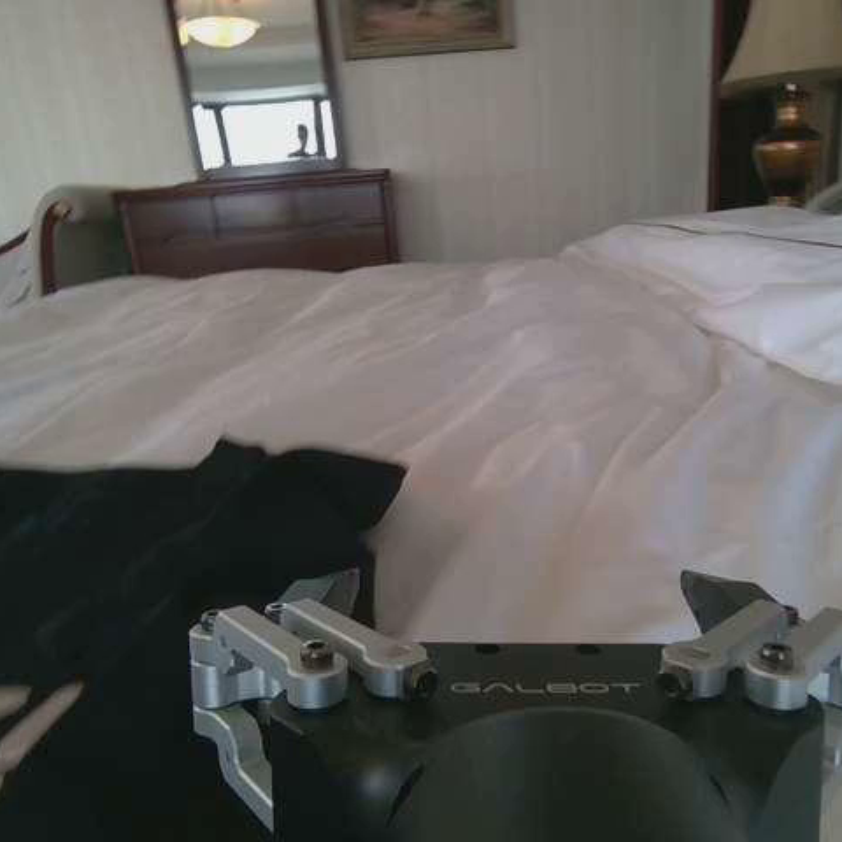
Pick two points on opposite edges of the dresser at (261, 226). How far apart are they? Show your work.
Actual size ≈ 114.5 cm
Opposite edges: (124, 237), (394, 216)
Size in pixels = sqrt((394 - 124)^2 + (237 - 216)^2) = 271 px
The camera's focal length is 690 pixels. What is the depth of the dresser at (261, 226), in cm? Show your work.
Depth = focal length * actual size / size in pixels = 690 * 114.5 / 271 = 291.5 cm
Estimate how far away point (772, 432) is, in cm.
39.8
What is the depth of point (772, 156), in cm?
220.1
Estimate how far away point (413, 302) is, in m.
0.983
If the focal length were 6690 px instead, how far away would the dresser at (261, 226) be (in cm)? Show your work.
Depth = focal length * actual size / size in pixels = 6690 * 114.5 / 271 = 2826.6 cm
